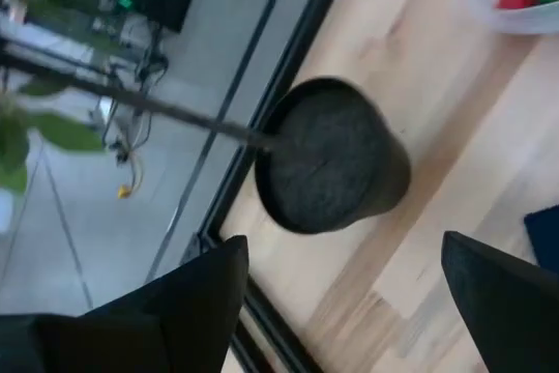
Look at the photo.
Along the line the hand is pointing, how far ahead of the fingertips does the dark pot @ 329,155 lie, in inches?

around 6.3 inches

